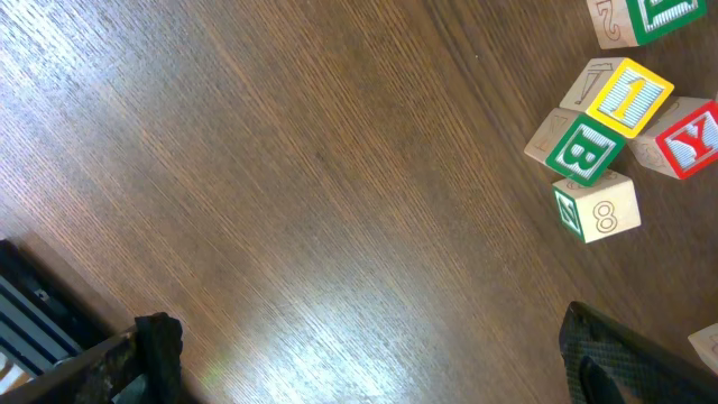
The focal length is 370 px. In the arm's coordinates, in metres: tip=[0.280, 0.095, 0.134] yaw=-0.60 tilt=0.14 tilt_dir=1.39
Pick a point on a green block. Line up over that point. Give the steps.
Green block: pixel (589, 146)
Spot straight below the gripper: (371, 183)
Offset right in the picture ≈ 0.113 m
Offset up in the picture ≈ 0.031 m
Picture right, in the arm's axes = (cos(yaw), sin(yaw)) = (cos(-0.60), sin(-0.60)) = (0.825, -0.565)
Picture up, in the arm's axes = (-sin(yaw), cos(yaw)) = (0.565, 0.825)
Move = offset right × picture right + offset up × picture up = 0.113 × (0.825, -0.565) + 0.031 × (0.565, 0.825) = (0.111, -0.038) m
New position = tip + move = (0.280, 0.095) + (0.111, -0.038) = (0.391, 0.057) m
Distance to move = √(0.111² + (-0.038)²) = 0.117 m
Already lined up (within 0.02 m)? 0.117 ≥ 0.02, so no
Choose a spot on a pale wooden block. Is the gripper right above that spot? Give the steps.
Pale wooden block: pixel (599, 212)
Spot straight below the gripper: (371, 183)
Offset right in the picture ≈ 0.126 m
Offset up in the picture ≈ -0.005 m
Picture right, in the arm's axes = (cos(yaw), sin(yaw)) = (cos(-0.60), sin(-0.60)) = (0.825, -0.565)
Picture up, in the arm's axes = (-sin(yaw), cos(yaw)) = (0.565, 0.825)
Move = offset right × picture right + offset up × picture up = 0.126 × (0.825, -0.565) + (-0.005) × (0.565, 0.825) = (0.101, -0.075) m
New position = tip + move = (0.280, 0.095) + (0.101, -0.075) = (0.381, 0.020) m
Distance to move = √(0.101² + (-0.075)²) = 0.126 m
Lined up (within 0.02 m)? 0.126 ≥ 0.02, so no
